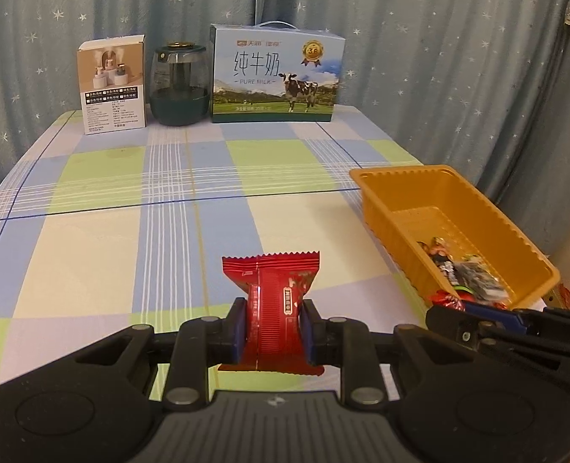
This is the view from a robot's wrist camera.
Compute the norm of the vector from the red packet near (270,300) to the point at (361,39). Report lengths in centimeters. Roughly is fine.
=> roughly 87cm
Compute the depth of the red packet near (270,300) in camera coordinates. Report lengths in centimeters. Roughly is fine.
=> Looks like 14cm.
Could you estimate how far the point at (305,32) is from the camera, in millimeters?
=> Around 562mm.
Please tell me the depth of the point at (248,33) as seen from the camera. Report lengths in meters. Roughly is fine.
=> 0.52m from the camera.
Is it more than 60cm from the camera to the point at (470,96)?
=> Yes
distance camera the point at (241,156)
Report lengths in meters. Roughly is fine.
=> Its depth is about 0.52m.
